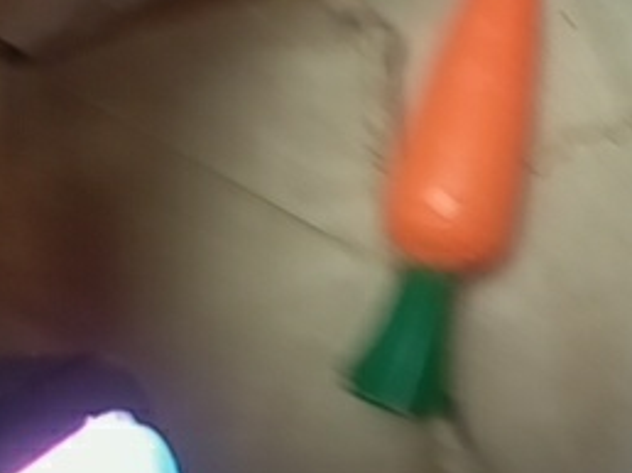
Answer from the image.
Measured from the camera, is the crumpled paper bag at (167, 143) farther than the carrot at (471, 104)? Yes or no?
Yes.
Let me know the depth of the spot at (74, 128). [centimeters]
Around 21.5 cm.
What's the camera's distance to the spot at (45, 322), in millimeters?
Around 214 mm.
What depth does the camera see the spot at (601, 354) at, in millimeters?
Around 188 mm.
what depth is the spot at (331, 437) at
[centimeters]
Around 19.8 cm.
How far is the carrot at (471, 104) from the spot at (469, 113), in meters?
Around 0.002 m.
